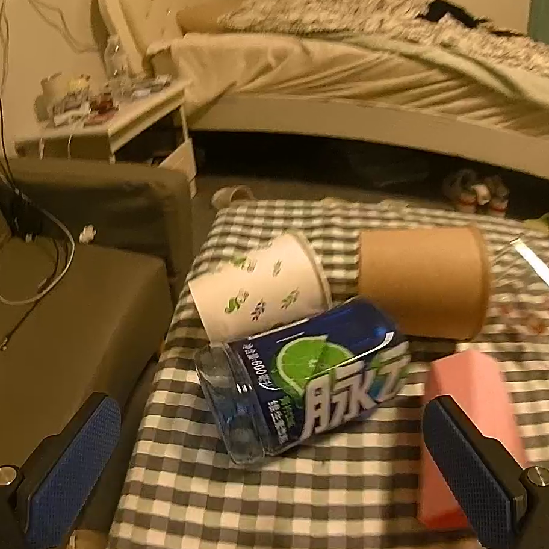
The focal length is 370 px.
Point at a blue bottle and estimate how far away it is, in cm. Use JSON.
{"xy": [282, 386], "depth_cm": 17.2}
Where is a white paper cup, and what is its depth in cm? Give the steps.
Location: (269, 286)
Opposite edges: (199, 312), (320, 266)
Span in the image = sqrt((320 - 199)^2 + (312 - 266)^2) = 129 px
Actual span ≈ 8.1 cm
Distance from the camera = focal length * actual span / span in the image = 370 * 8.1 / 129 = 23.2 cm
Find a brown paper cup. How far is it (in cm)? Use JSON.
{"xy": [429, 278], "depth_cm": 21.6}
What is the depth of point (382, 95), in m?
1.056
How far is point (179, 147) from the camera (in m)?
1.189
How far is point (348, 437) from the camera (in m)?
0.214
